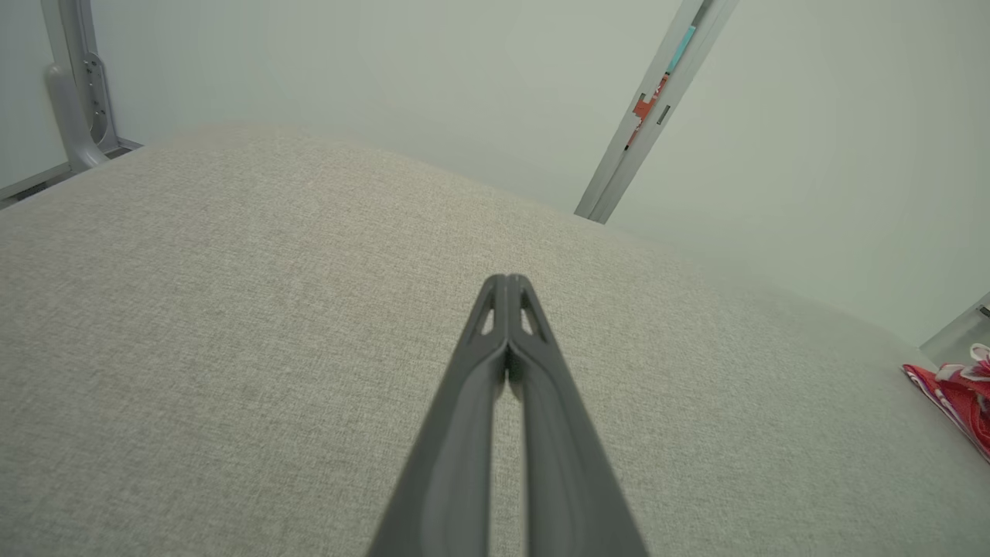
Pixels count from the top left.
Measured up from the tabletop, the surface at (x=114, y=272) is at 0.0 centimeters.
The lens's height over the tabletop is 18.7 centimeters.
